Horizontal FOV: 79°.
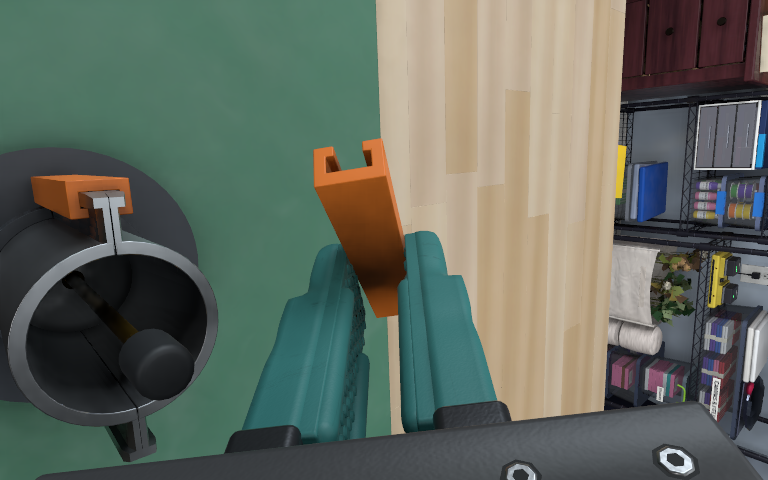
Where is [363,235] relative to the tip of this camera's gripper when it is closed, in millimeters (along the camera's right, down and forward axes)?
(-6, -13, -26)

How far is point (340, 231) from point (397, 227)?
15mm

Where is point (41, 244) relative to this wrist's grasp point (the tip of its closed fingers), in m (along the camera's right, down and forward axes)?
(-0.114, -0.010, 0.003)

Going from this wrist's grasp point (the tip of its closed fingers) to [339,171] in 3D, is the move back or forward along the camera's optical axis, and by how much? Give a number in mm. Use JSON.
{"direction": "back", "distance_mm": 46}

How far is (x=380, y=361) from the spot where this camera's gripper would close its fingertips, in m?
0.234

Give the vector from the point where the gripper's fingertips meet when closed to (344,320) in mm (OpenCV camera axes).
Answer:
(-9, 7, -42)

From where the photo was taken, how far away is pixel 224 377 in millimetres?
285

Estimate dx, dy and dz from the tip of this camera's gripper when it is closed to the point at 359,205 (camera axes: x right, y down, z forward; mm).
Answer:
(-6, -20, -39)

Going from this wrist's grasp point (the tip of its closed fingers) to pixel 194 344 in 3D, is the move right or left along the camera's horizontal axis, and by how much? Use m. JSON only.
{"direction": "left", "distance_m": 0.065}

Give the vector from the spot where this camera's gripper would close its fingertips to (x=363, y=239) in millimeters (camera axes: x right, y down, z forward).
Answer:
(-6, -12, -24)

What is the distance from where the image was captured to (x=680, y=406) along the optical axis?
6.1 centimetres

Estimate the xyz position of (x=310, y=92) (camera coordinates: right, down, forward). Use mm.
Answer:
(-47, -95, 302)

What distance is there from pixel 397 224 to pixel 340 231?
15 mm

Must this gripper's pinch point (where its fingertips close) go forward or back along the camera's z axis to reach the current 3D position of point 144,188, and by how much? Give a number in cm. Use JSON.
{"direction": "forward", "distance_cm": 7.8}

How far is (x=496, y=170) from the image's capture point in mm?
460

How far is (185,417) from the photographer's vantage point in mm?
272

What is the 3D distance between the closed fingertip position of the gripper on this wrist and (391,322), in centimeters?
24.1

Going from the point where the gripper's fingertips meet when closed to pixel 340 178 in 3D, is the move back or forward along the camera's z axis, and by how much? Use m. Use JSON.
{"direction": "back", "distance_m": 0.047}

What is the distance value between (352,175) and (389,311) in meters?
0.084

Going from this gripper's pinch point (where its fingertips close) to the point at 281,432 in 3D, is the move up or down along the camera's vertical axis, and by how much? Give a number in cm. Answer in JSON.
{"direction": "down", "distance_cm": 2.1}
